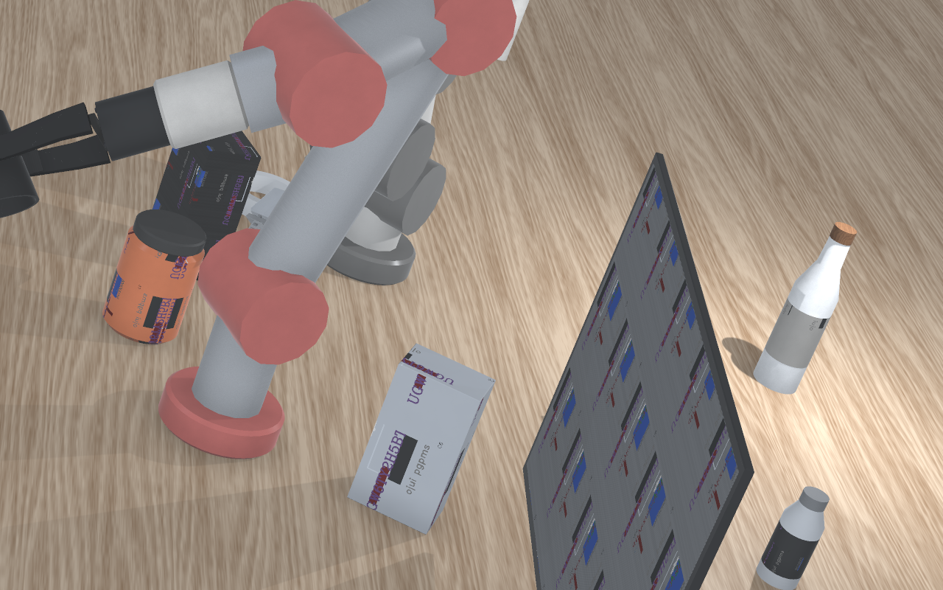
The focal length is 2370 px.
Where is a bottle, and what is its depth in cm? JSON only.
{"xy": [804, 316], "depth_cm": 300.5}
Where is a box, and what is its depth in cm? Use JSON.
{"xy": [421, 438], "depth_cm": 239.5}
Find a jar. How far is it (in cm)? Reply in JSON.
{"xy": [155, 276], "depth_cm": 253.5}
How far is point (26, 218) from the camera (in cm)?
274.1
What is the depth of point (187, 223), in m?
2.577
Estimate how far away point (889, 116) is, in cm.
429.7
